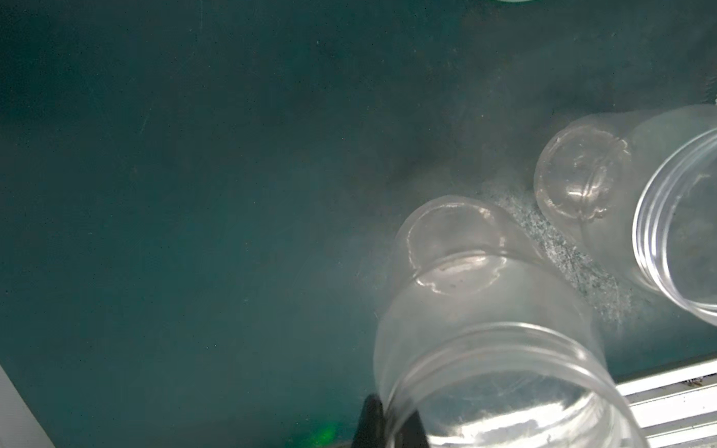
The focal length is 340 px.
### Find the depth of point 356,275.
26.5 cm

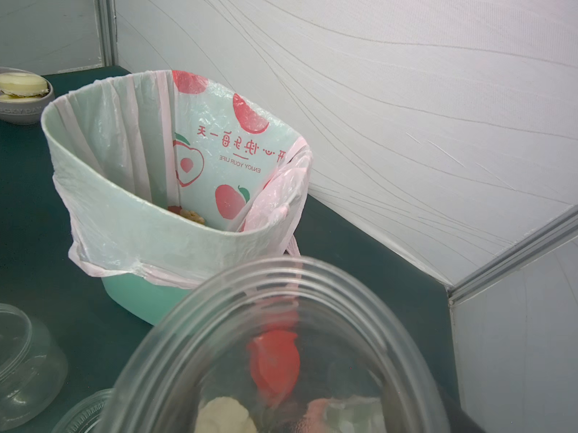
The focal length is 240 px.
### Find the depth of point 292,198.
23.6 cm

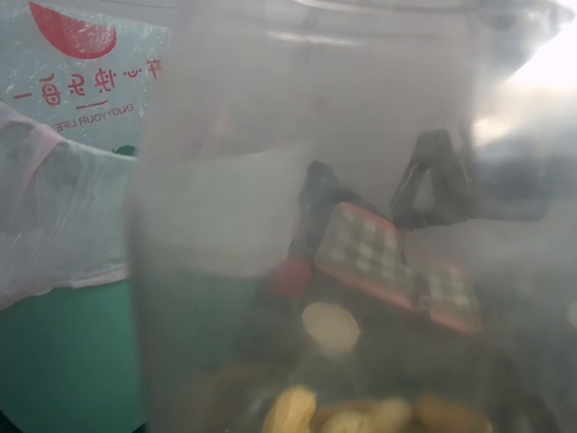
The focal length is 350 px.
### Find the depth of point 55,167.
17.3 cm

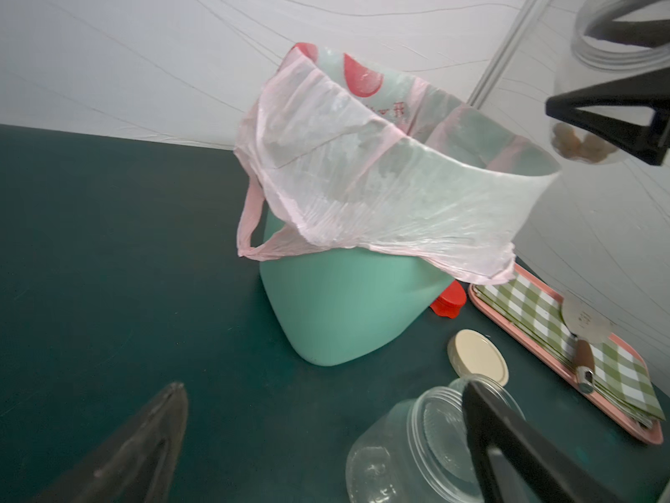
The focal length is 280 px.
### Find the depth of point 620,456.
39.9 cm

